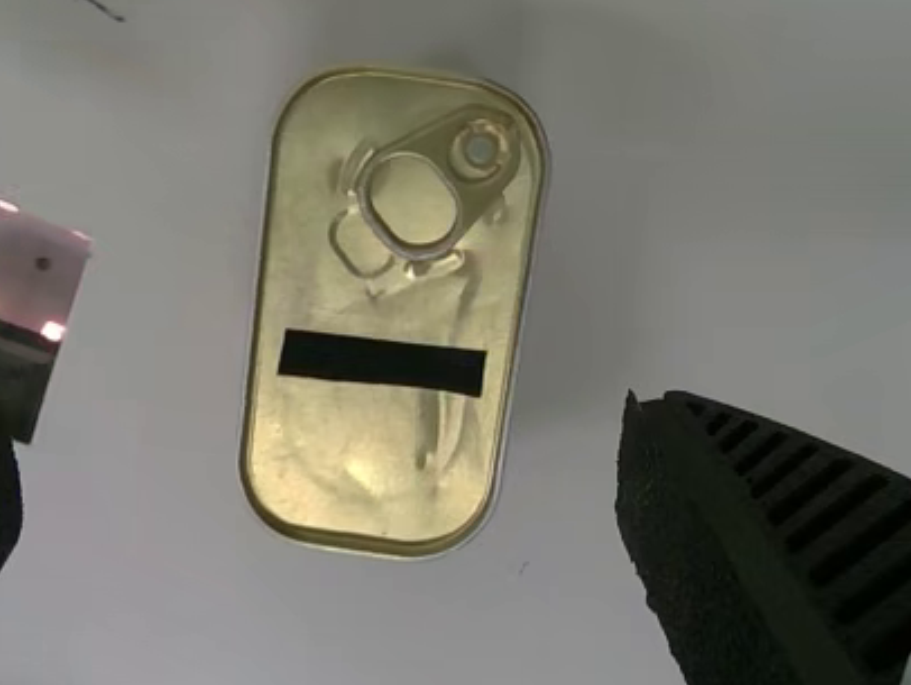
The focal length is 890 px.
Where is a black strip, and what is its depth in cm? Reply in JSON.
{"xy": [313, 353], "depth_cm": 18.3}
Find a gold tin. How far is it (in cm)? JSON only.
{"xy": [407, 174], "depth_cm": 17.7}
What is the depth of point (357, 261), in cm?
18.0
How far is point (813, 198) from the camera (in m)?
0.224
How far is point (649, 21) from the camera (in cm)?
21.6
